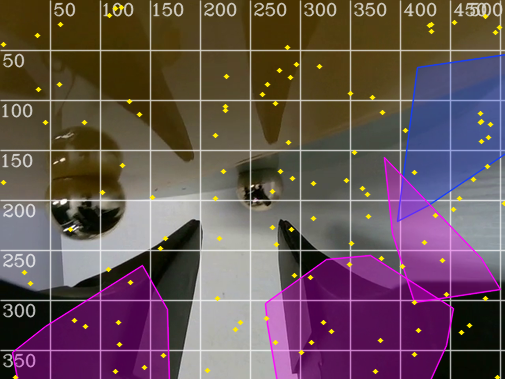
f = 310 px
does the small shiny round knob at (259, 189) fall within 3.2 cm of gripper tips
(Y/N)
Y
